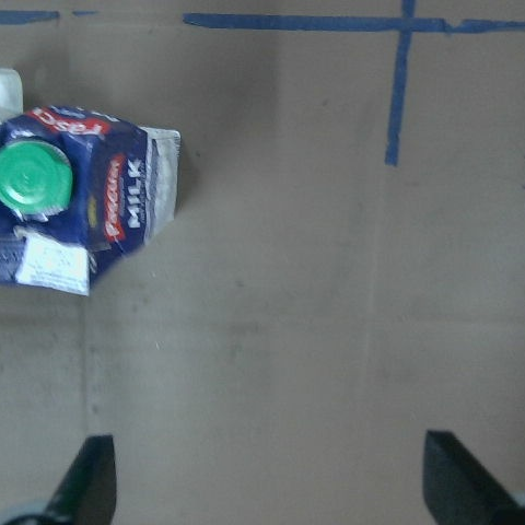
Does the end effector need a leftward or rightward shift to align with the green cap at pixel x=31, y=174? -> Left
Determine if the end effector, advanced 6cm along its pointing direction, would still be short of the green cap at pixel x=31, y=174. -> No
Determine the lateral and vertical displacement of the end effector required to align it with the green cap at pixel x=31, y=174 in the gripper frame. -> Left by 8.9cm / up by 8.8cm
